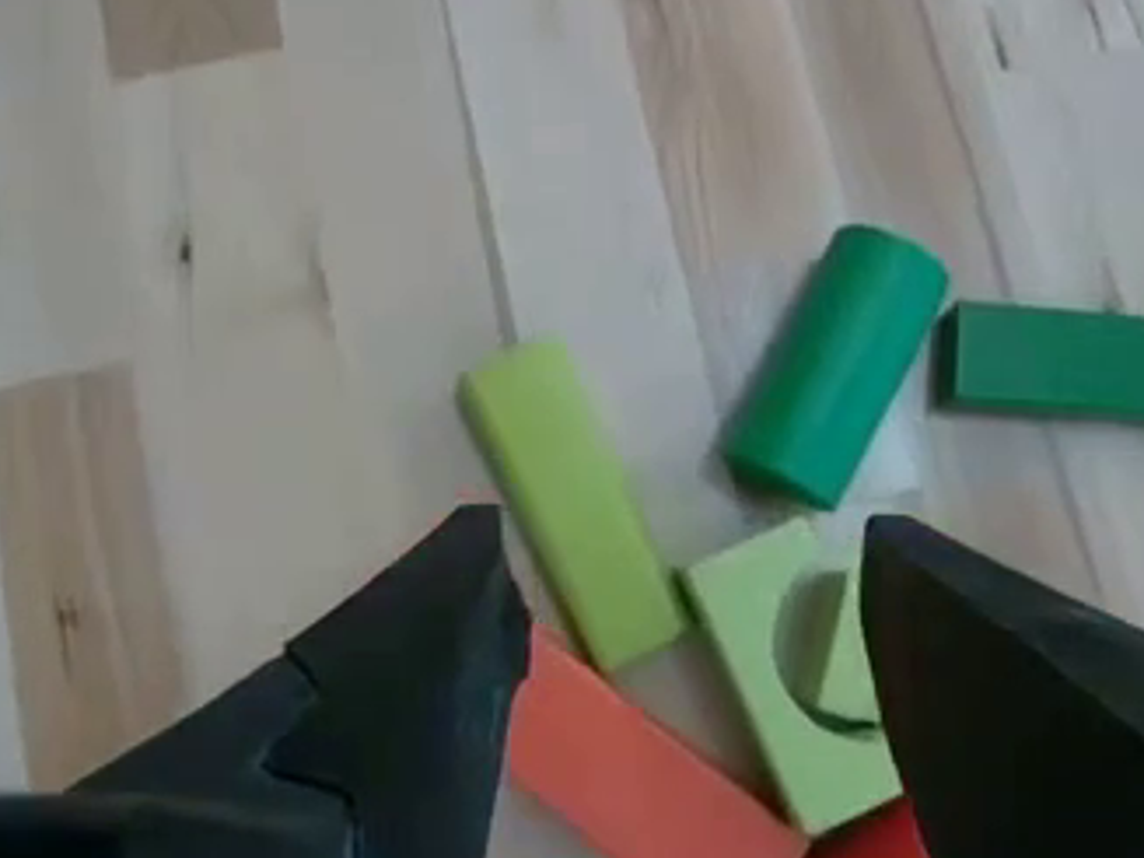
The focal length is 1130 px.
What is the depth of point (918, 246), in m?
0.255
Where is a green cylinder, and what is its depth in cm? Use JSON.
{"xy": [834, 362], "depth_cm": 25.0}
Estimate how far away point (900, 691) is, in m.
0.094
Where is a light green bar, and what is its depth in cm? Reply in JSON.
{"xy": [575, 499], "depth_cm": 25.8}
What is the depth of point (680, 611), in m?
0.255
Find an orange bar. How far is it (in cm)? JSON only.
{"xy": [641, 779], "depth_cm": 24.6}
